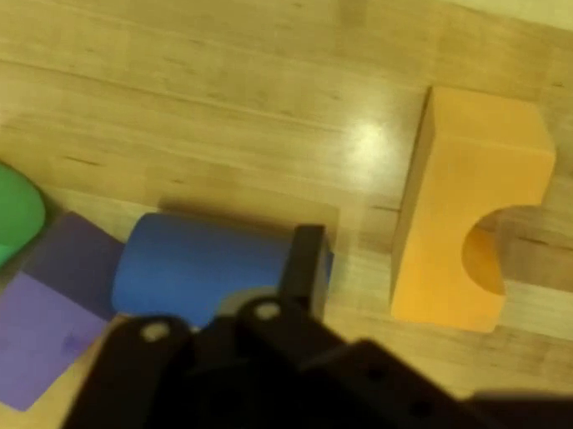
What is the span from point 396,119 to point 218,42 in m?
0.067

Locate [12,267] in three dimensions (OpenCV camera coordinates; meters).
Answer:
(-0.110, 0.021, 0.272)

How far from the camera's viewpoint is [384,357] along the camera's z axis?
0.306 ft

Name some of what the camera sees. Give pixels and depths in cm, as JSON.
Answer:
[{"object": "purple block", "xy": [27, 341], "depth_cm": 25.4}, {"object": "blue cylinder", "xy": [202, 266], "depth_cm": 22.4}]

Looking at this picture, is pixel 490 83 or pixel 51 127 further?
pixel 51 127

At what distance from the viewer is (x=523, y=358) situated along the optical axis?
267 mm

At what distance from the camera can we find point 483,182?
6.95 inches

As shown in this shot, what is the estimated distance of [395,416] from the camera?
0.081 m

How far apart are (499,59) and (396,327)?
0.129m

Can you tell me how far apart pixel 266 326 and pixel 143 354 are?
2.0cm

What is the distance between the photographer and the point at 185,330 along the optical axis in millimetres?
111

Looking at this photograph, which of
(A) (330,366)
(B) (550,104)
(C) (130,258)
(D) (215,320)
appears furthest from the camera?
(C) (130,258)

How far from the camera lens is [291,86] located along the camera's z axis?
21.6cm

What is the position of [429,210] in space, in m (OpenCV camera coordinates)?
(0.044, -0.001, 0.185)

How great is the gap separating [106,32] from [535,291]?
19.2 centimetres

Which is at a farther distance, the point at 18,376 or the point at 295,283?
the point at 18,376

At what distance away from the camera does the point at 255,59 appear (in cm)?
21.3

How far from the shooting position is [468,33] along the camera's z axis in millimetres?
193
